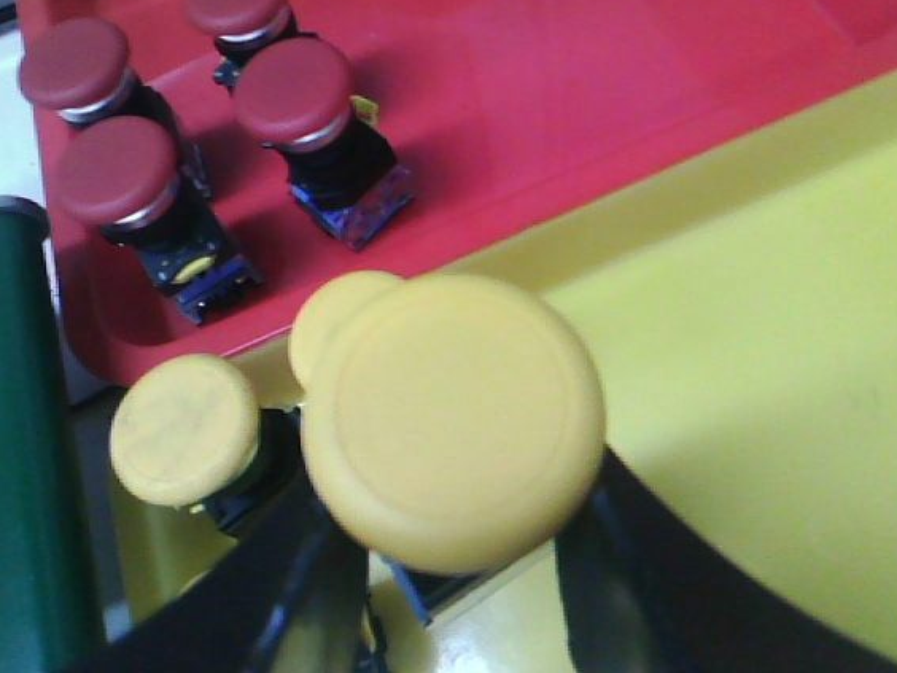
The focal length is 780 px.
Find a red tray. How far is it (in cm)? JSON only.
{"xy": [549, 56], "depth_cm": 33.0}
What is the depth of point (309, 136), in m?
0.241
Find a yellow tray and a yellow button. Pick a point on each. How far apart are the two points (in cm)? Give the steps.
Yellow tray: at (765, 295), depth ~ 26.8 cm
Yellow button: at (454, 425), depth ~ 8.2 cm
Offset across the image ~ 10.7 cm
Depth offset = 26.8 - 8.2 = 18.6 cm
Straight-line distance = sqrt(offset across the image**2 + depth offset**2) = sqrt(10.7**2 + 18.6**2) = 21.5 cm
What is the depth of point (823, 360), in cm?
25.5
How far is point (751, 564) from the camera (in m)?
0.231
